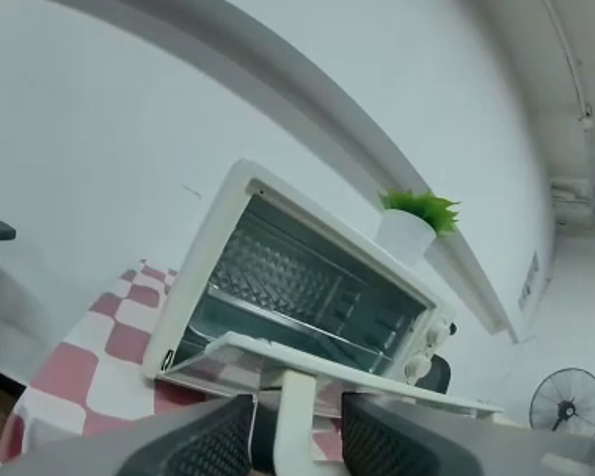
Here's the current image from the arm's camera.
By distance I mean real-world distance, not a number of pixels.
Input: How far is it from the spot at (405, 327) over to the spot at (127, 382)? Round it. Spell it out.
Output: Forty centimetres
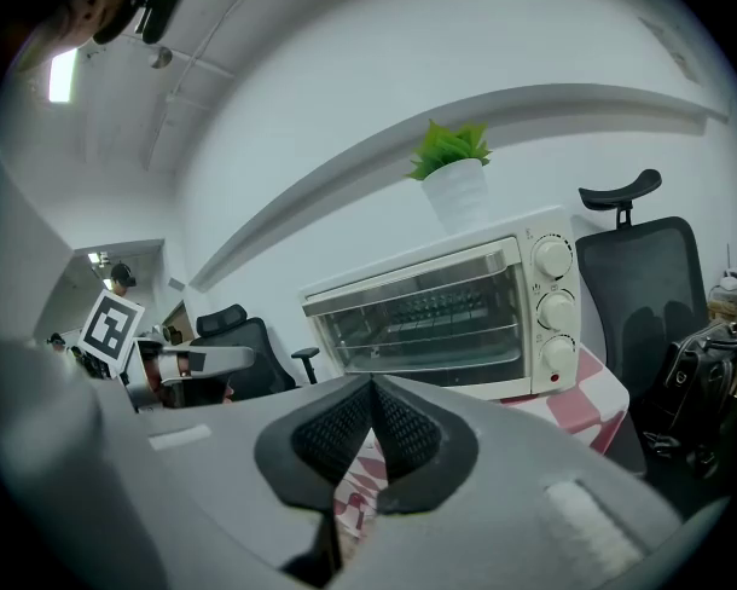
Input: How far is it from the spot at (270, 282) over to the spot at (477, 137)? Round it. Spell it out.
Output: One hundred twenty-seven centimetres
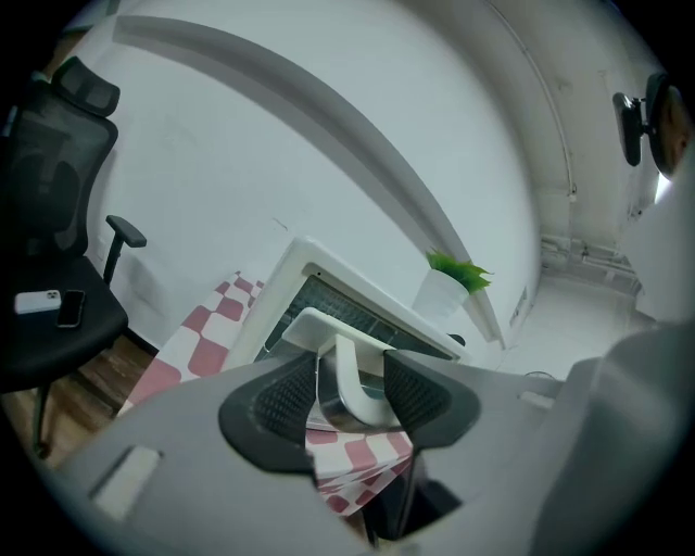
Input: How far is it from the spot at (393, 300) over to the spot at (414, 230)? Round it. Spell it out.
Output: Seventy-three centimetres
